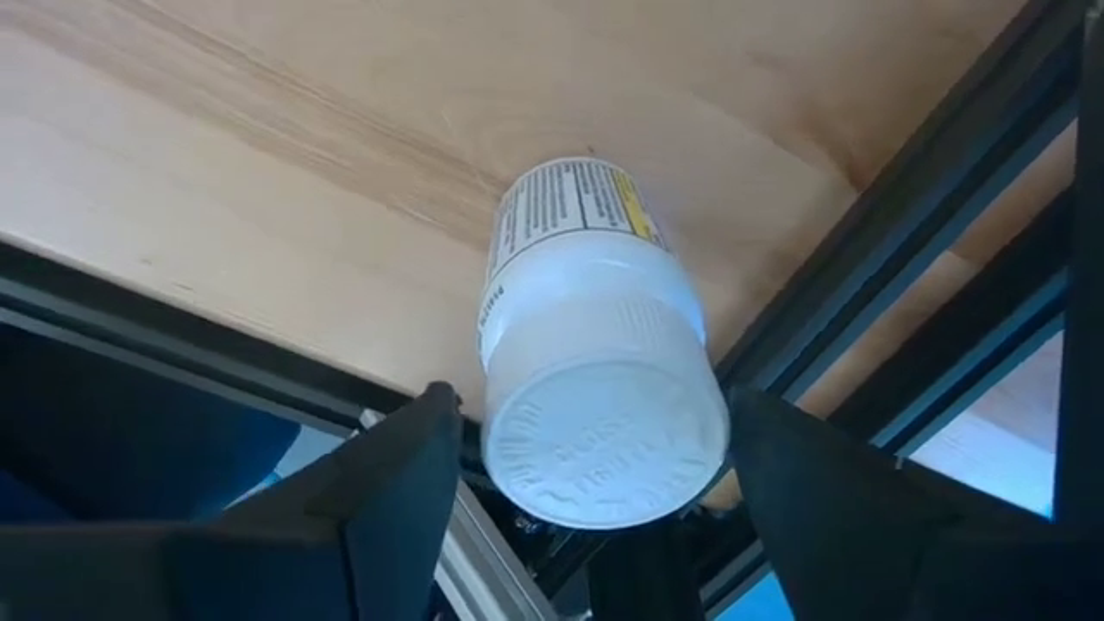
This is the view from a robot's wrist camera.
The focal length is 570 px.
(1) Say the depth of the white bottle. A rough figure will do.
Solution: roughly 8cm
(2) Find the true width of the white bottle. A rough figure will do.
Solution: roughly 4cm
